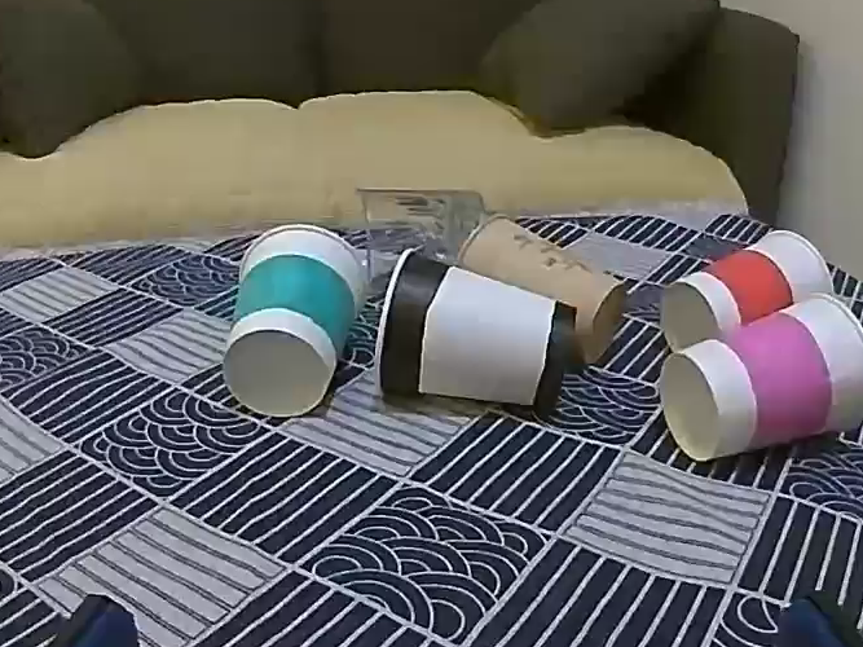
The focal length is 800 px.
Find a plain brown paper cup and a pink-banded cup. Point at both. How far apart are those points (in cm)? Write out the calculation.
Plain brown paper cup: pixel (553, 278), depth ≈ 43.7 cm
Pink-banded cup: pixel (770, 375), depth ≈ 34.7 cm
Gap across the image ≈ 10.6 cm
Depth gap = 43.7 - 34.7 = 9.0 cm
Total distance = sqrt(gap across the image^2 + depth gap^2) = sqrt(10.6^2 + 9.0^2) = 13.9 cm
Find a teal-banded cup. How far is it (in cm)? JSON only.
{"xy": [294, 321], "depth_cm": 37.3}
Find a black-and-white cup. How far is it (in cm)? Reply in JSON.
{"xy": [475, 334], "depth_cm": 38.3}
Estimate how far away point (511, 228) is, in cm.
46.1
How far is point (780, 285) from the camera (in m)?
0.437
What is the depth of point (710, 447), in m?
0.355
